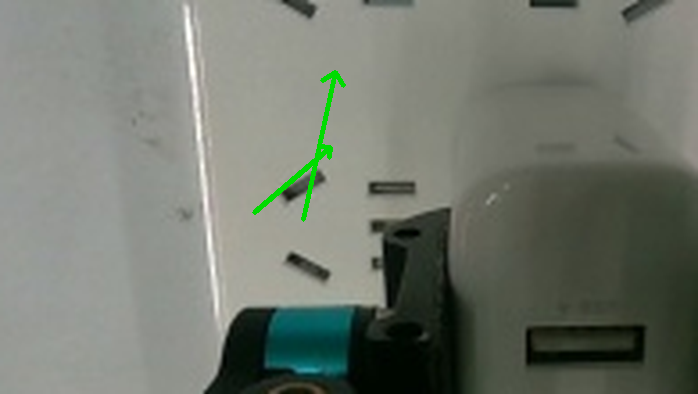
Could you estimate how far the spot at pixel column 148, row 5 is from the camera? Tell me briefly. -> About 15.3 centimetres from the camera.
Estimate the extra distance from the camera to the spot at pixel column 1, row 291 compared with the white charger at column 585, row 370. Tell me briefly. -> Around 8.0 centimetres, I think.
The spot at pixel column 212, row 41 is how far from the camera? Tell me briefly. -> Roughly 12.4 centimetres.
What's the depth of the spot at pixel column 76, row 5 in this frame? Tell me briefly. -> Somewhere near 15.4 centimetres.
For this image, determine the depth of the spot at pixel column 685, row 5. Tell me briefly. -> Approximately 11.8 centimetres.
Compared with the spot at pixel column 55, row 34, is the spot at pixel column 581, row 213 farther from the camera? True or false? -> False
